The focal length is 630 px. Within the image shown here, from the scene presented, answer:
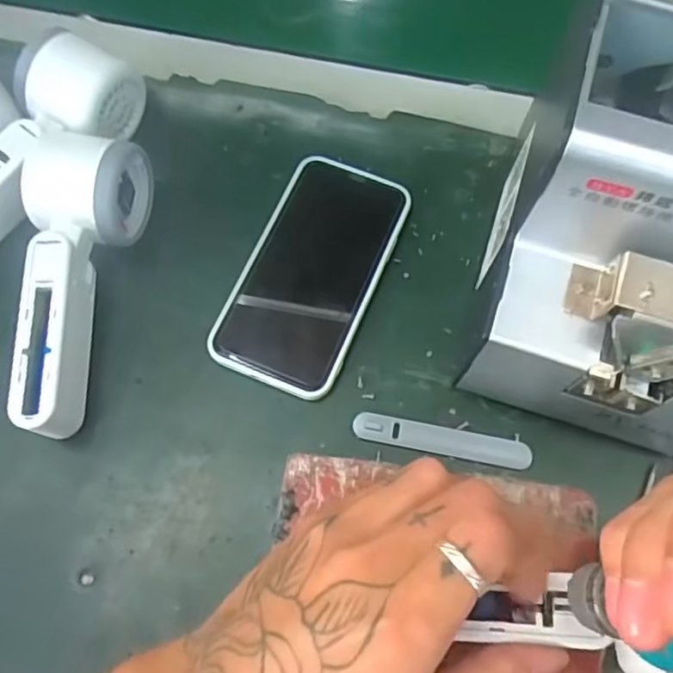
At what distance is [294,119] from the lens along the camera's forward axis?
1.334 ft

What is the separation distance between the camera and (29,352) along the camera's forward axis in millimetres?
309

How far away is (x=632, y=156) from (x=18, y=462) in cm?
31.9

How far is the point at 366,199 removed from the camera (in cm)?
37.8

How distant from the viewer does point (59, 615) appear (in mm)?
303

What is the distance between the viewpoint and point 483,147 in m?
0.402

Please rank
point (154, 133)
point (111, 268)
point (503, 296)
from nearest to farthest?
point (503, 296) < point (111, 268) < point (154, 133)

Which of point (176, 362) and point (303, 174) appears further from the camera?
point (303, 174)

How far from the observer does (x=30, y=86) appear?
1.181 ft

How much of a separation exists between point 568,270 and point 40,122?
0.982 feet

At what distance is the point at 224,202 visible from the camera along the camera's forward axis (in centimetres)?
38.1

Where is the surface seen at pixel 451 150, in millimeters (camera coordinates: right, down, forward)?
(74, -120, 403)

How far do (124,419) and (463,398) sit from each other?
0.185m

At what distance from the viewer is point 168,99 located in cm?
41.0

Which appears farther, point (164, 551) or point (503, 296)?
point (164, 551)

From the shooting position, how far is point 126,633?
30.0cm

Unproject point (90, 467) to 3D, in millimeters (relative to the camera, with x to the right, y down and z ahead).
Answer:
(-129, 69, 329)

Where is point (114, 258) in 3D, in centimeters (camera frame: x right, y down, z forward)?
(-12.7, -4.5, 36.1)

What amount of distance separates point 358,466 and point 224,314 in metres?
0.119

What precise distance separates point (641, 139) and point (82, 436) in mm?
298

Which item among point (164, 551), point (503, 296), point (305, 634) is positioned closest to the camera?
point (305, 634)

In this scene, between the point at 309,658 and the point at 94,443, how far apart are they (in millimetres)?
185

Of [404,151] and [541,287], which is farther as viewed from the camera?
[404,151]
